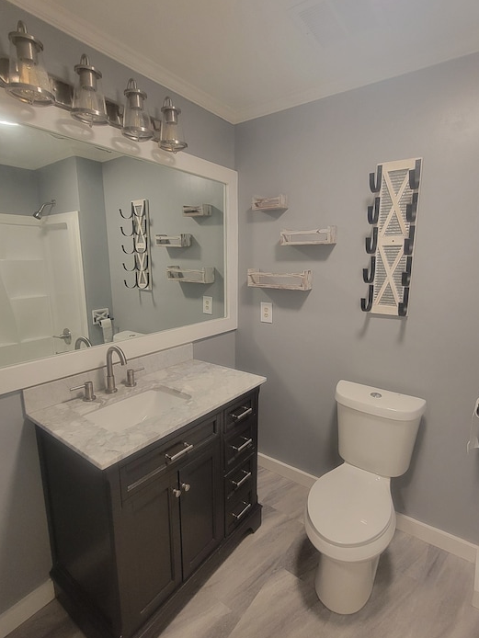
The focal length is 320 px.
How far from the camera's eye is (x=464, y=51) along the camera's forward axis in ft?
4.57

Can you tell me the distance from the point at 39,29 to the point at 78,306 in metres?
1.11

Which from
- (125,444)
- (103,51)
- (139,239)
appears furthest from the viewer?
(139,239)

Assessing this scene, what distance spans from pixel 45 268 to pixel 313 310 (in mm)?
1447

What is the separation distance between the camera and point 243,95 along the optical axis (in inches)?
76.0

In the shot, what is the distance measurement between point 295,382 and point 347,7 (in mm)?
1887

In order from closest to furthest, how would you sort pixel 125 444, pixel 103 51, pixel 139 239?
pixel 125 444 < pixel 103 51 < pixel 139 239

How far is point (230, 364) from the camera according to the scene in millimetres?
2459

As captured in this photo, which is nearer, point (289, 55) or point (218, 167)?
point (289, 55)

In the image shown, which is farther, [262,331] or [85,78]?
[262,331]

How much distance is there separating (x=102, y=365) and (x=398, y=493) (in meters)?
1.80

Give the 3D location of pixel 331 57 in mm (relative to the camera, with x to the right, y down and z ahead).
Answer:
(442, -1245, 1537)

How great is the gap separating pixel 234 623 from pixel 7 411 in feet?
4.31

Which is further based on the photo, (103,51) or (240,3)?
(103,51)

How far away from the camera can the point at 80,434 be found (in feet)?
4.02

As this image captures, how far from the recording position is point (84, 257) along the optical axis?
171 centimetres

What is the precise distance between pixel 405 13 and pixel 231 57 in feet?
2.52

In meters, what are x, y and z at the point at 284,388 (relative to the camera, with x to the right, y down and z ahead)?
(0.32, 0.49, 2.25)

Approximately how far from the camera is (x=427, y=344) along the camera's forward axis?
1637 millimetres

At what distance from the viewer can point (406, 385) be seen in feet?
5.65

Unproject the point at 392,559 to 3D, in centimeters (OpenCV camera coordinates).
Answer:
(82, 129, 167)

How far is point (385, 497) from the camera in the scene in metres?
1.51

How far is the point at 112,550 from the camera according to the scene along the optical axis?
3.71 feet
